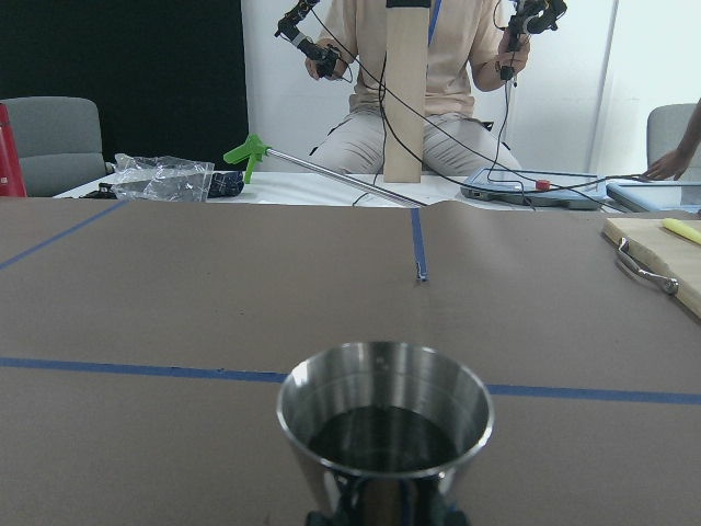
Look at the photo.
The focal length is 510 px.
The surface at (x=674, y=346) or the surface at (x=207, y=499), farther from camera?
The surface at (x=674, y=346).
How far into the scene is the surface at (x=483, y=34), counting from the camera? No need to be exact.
Roughly 1525 mm.
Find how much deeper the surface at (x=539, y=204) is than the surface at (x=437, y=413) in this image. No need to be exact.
Roughly 933 mm.
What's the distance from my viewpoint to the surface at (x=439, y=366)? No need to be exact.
Roughly 138 mm.
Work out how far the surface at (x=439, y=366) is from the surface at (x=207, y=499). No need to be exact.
Roughly 152 mm.
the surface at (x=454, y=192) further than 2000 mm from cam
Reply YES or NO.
NO.
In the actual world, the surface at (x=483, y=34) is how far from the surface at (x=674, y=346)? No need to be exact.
Roughly 1400 mm.
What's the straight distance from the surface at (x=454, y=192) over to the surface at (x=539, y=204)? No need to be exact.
Roughly 199 mm.
